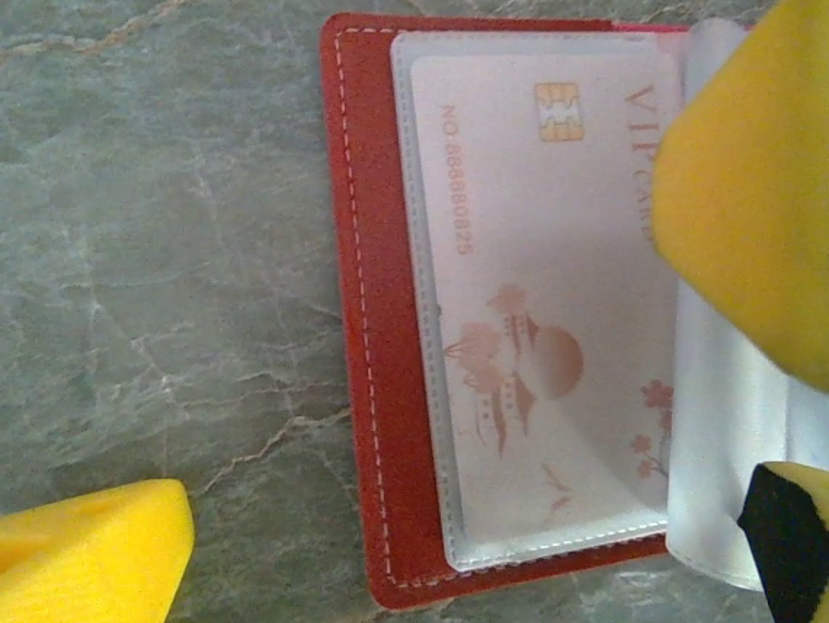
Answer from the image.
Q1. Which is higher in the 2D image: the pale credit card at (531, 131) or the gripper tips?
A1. In the 2D image, the pale credit card at (531, 131) appears higher than the gripper tips.

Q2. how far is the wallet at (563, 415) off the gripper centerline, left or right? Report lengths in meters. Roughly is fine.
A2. About 0.02 meters to the right, I think.

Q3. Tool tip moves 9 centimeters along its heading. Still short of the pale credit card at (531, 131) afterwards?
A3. No

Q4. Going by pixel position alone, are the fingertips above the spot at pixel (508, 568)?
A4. Yes.

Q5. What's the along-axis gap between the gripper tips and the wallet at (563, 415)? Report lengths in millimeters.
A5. I'd say 14 millimeters.

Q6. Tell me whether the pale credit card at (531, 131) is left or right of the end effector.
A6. The answer is right.

